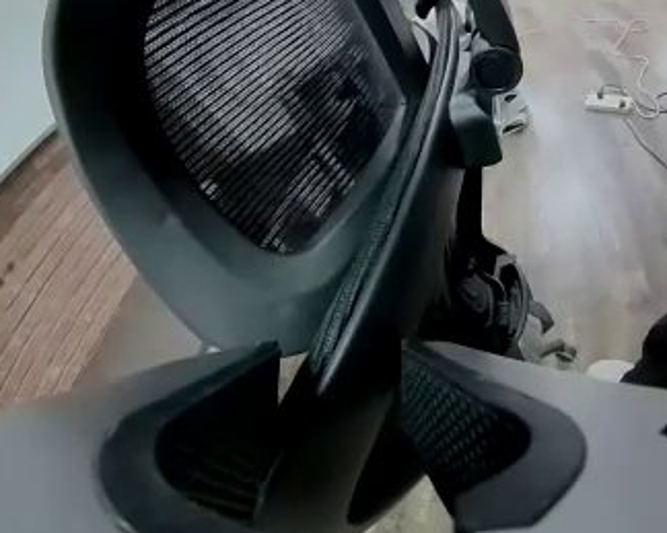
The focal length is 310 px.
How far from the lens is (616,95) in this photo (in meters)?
1.025

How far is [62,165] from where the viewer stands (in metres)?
1.031

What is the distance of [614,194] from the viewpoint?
3.054 ft

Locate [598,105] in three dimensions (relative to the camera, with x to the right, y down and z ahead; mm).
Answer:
(1297, -697, 1086)

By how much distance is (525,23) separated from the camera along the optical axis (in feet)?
5.791

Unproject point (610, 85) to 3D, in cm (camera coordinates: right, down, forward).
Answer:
(143.5, -82.9, 107.7)

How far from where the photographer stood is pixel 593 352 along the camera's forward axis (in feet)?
2.619

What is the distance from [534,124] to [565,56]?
684mm

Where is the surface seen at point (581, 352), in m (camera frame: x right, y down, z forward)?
(0.745, 0.304, 0.824)

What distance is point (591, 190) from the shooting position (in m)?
1.002

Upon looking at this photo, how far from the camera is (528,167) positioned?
125.0cm

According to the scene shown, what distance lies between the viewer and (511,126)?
1.384 m

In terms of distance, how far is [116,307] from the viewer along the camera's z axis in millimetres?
1223
